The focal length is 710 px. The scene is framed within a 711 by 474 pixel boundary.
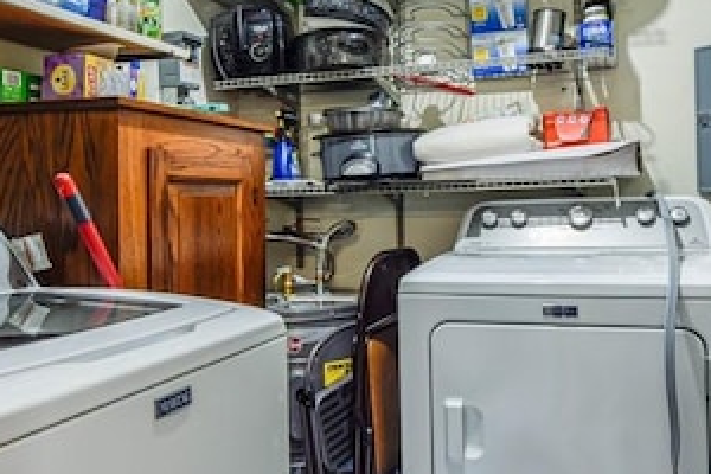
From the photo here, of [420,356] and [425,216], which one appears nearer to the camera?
[420,356]

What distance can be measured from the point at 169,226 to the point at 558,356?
990 millimetres

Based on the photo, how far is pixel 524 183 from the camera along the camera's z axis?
2402 mm

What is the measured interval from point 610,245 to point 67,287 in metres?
1.57

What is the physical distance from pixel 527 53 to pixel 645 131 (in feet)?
1.71

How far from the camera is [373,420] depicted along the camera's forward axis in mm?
2181

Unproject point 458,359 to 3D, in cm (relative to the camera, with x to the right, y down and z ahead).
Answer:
(27, 32, 181)

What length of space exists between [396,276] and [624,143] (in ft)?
2.78

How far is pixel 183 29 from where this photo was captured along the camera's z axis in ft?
8.63

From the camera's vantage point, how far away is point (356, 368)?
2155mm

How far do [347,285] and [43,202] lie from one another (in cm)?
146

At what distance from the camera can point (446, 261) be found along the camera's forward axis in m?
2.13

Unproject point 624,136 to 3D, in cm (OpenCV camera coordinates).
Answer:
(97, -36, 249)

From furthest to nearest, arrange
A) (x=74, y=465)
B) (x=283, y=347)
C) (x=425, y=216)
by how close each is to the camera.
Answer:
(x=425, y=216) → (x=283, y=347) → (x=74, y=465)

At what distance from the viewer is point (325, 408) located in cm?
209

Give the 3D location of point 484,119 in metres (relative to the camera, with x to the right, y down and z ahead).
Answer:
(0.47, -0.42, 2.51)

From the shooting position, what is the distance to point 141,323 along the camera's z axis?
1.10 meters

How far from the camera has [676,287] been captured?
5.26 feet

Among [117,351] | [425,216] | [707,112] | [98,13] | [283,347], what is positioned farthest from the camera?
[425,216]

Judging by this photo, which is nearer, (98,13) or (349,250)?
(98,13)

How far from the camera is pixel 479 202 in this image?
2.66 meters

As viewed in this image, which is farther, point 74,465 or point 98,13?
point 98,13

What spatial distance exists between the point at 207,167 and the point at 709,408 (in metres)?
1.35
